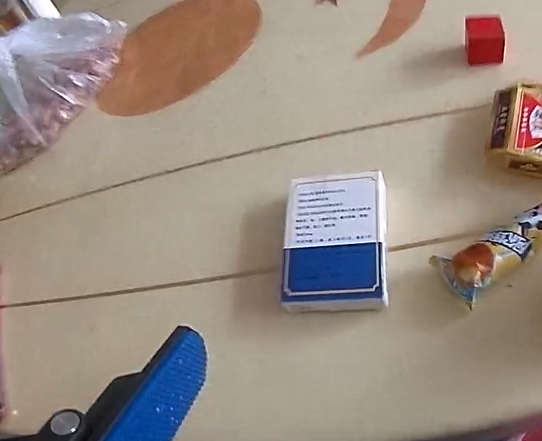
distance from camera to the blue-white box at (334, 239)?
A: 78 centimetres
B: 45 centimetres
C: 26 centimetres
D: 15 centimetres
C
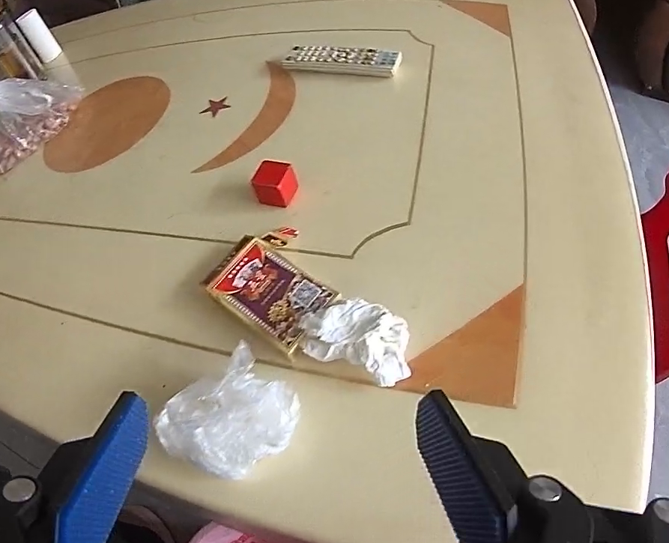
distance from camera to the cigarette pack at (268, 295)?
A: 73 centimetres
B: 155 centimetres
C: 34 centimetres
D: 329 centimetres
C
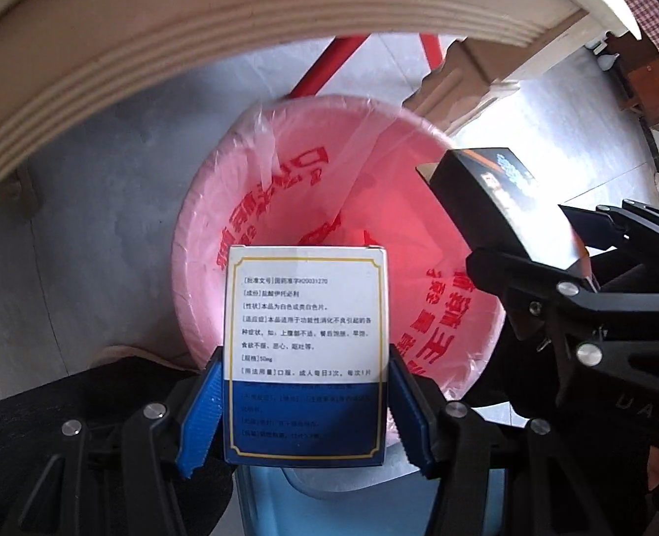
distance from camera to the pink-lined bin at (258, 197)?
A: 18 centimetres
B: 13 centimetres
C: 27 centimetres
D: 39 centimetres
C
